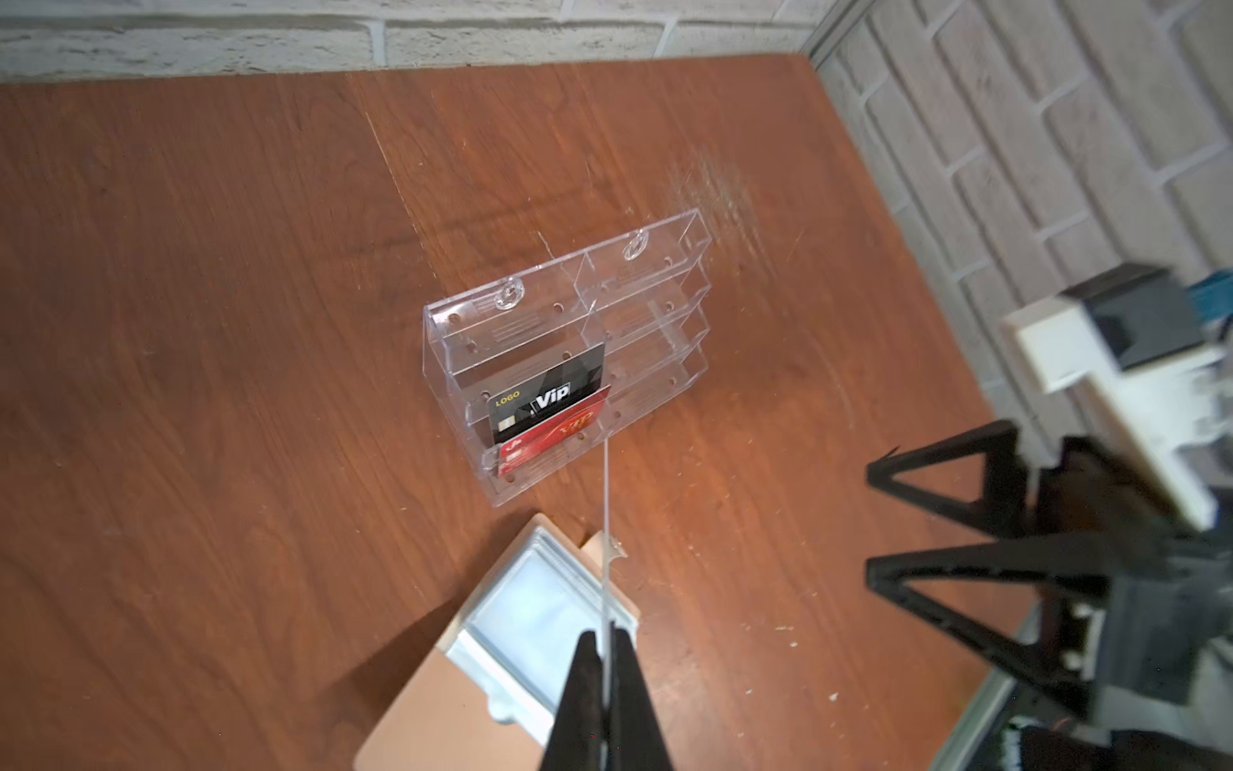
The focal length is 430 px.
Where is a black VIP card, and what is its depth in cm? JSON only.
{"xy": [550, 392], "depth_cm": 27.5}
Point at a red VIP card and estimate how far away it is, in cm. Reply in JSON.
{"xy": [541, 437], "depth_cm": 29.3}
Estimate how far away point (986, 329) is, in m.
0.594
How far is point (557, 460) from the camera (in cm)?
32.4
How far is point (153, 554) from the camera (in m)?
0.236
